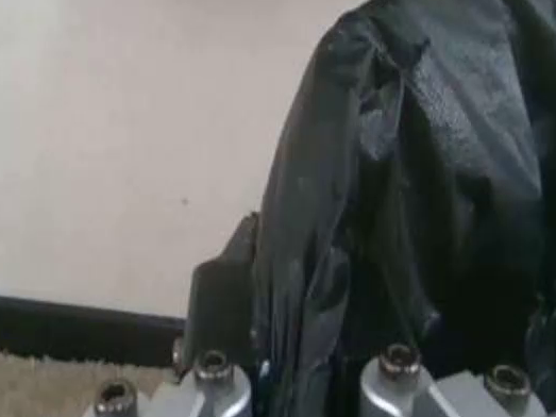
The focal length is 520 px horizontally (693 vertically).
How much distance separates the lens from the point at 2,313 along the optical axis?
51.3 centimetres

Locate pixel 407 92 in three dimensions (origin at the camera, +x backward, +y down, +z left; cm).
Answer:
(-12.3, -2.0, -3.0)

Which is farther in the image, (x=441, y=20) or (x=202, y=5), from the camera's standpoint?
(x=202, y=5)

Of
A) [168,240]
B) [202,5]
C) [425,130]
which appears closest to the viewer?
[425,130]

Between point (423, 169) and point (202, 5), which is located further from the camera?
point (202, 5)

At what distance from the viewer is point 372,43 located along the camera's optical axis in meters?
0.125

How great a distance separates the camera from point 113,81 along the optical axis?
1.424ft

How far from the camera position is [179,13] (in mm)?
419

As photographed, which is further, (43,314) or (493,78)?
(43,314)

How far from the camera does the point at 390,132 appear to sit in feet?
0.407

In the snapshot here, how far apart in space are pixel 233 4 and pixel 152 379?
0.318m

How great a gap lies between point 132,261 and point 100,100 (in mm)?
137

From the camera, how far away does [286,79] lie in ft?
1.511

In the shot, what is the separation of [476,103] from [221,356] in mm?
77

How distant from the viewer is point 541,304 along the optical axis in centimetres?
14.7

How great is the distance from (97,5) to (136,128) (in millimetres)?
87

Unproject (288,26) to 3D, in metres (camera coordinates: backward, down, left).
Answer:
(-0.439, -0.116, -0.009)

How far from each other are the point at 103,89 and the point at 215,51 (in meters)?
0.099

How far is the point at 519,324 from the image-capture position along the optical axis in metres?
0.143

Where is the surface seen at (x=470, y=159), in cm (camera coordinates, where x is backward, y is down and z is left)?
(-13.0, -0.9, -4.7)

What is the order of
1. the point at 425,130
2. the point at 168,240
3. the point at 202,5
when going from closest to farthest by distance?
the point at 425,130 < the point at 202,5 < the point at 168,240

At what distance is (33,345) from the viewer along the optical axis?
1.748 ft
